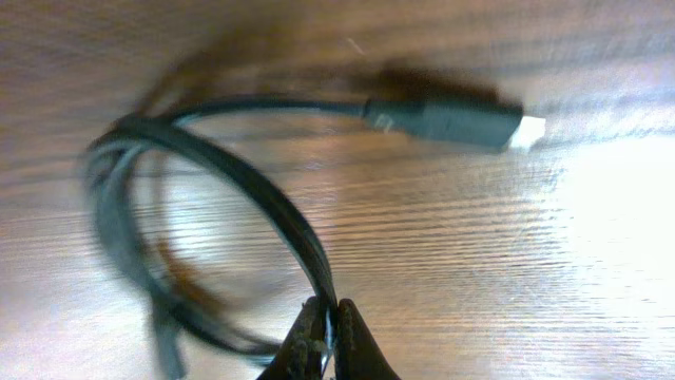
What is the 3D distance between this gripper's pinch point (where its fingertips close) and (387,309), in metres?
0.035

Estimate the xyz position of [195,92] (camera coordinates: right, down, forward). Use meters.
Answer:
(-0.038, -0.026, 0.092)

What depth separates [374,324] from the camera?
0.127m

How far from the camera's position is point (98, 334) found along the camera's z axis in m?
0.161

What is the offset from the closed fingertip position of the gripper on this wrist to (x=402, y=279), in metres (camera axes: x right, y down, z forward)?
(0.023, -0.005, 0.019)

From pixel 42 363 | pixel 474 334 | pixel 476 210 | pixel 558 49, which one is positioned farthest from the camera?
pixel 42 363

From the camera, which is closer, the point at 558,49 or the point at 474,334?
the point at 558,49

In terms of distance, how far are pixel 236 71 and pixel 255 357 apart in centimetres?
12.1

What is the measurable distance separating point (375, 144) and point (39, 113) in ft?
0.336

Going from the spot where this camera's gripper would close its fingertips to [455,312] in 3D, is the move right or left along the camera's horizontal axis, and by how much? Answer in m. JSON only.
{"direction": "right", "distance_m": 0.042}

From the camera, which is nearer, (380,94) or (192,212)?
(380,94)

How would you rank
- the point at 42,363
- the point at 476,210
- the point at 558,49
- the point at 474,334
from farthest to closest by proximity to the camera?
the point at 42,363
the point at 474,334
the point at 476,210
the point at 558,49

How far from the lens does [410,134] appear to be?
0.089 metres

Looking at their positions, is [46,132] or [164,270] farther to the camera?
[164,270]

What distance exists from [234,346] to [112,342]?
6.5 cm

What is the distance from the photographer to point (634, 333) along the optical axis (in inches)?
4.34

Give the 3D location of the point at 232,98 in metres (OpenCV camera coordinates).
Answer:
(-0.027, -0.024, 0.091)

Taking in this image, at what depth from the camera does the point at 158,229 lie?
0.121m

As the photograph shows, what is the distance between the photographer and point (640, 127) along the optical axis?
0.260ft

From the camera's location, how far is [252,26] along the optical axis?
0.082 meters

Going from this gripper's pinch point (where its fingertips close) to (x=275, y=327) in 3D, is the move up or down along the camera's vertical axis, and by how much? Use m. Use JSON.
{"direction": "down", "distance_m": 0.021}

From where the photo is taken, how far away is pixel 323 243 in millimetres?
111

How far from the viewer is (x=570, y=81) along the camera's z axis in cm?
7.7

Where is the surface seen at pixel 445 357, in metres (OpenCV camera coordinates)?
(0.043, 0.064, 0.131)

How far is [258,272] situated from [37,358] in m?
0.157

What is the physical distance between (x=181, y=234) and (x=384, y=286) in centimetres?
7.3

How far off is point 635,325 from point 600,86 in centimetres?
8.3
